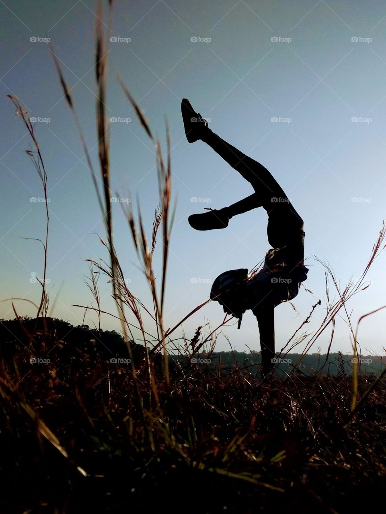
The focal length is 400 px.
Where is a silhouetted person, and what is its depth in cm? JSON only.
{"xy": [278, 231], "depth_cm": 249.3}
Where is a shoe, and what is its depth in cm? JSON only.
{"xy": [192, 122], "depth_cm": 236.2}
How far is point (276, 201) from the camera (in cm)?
244.4
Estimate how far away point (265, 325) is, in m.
2.487
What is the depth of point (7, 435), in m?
1.069
